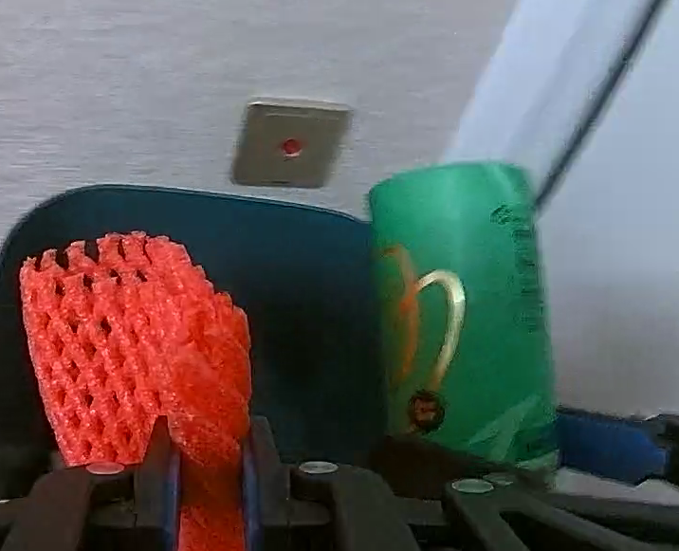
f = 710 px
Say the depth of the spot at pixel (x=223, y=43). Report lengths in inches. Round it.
Approximately 18 in
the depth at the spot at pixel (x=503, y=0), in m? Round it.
Approximately 0.51 m
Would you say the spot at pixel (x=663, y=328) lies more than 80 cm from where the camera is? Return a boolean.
False
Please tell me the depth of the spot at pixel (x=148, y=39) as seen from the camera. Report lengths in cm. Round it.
Approximately 45 cm
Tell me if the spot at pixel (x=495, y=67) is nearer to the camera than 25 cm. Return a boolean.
False
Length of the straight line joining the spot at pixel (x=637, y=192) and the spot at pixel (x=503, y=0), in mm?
Approximately 173 mm
